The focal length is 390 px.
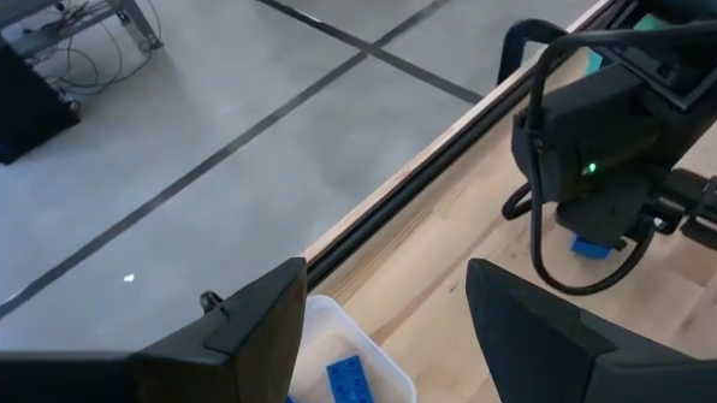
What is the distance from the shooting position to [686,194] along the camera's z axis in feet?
0.81

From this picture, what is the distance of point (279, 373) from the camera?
0.265 feet

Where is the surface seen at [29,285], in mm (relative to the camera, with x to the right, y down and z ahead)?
(-1385, 355, 1611)

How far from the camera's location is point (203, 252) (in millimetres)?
1564

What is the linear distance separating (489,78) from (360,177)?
83.1 cm

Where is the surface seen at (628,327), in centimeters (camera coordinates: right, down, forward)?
(24.7, 11.5, 35.0)

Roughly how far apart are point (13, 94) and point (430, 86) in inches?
82.46

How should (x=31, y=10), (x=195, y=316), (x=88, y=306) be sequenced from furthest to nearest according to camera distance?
(x=31, y=10), (x=88, y=306), (x=195, y=316)

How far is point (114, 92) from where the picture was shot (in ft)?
7.81

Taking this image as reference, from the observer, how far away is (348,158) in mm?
1733

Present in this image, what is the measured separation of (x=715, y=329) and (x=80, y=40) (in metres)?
3.55

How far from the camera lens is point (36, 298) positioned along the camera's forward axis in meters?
1.56

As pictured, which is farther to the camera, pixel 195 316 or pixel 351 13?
pixel 351 13

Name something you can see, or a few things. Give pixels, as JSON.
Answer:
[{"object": "clear tray", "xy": [384, 366]}]

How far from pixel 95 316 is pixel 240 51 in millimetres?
1708

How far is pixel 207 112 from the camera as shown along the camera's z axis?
6.942 feet

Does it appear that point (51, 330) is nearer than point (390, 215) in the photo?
No

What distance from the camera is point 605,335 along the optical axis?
65 millimetres
